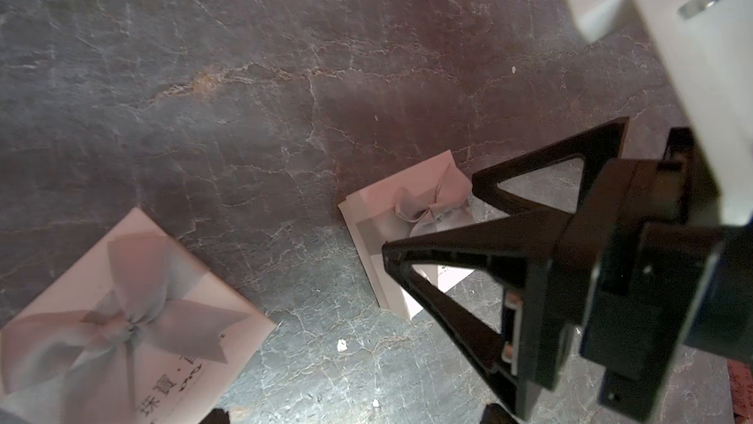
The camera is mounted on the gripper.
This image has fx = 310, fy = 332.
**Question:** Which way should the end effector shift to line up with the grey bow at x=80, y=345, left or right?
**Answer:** Left.

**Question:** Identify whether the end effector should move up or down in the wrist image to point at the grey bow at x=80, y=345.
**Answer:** Up.

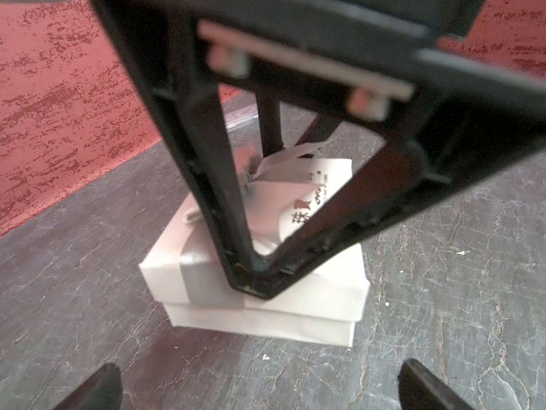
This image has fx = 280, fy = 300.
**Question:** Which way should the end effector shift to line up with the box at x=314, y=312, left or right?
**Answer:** Right.

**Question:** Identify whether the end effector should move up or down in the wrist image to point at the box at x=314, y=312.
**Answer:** Up.

